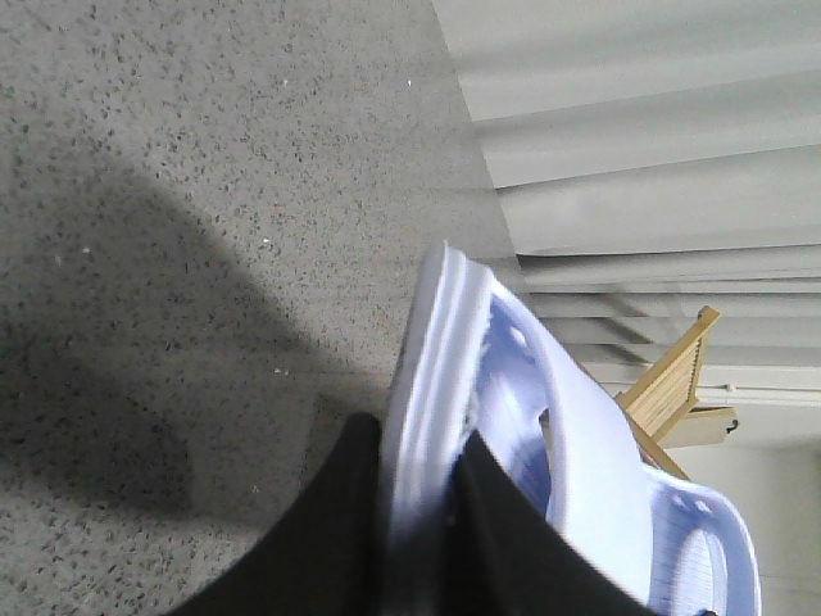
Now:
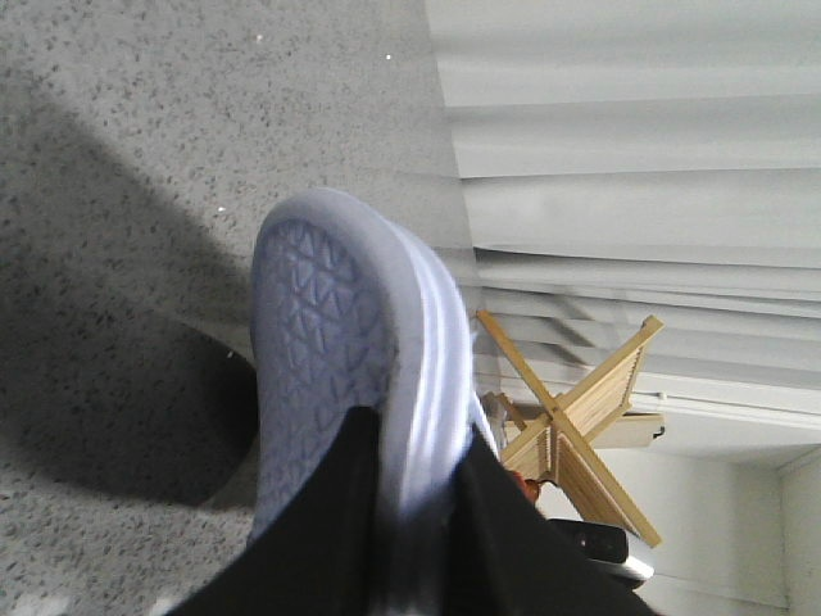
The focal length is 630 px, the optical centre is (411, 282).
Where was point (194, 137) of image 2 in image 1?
[235, 179]
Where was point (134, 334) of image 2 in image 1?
[198, 359]
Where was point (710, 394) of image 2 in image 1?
[780, 381]
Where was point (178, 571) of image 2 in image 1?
hidden
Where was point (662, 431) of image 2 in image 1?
[735, 425]
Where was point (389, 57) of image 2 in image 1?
[410, 82]
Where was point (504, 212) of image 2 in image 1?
[542, 217]
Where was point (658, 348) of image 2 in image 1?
[720, 339]
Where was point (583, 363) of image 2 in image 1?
[642, 361]
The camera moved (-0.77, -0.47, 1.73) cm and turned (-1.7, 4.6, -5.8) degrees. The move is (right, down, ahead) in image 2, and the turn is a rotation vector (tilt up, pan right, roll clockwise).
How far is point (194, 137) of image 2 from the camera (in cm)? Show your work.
In image 1: (235, 179)
Lens distortion: small
Without the rotation = (235, 179) rotated by (1.7, -4.6, 5.8) degrees = (191, 136)
Parallax in x = 191 − 194 = -3 px, too small to triangulate
Depth ≈ 24.4 cm
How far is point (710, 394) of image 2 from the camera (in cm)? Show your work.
In image 1: (780, 381)
Lens distortion: small
Without the rotation = (780, 381) rotated by (1.7, -4.6, 5.8) degrees = (703, 391)
Parallax in x = 703 − 710 = -7 px, too small to triangulate
Depth ≈ 133.2 cm
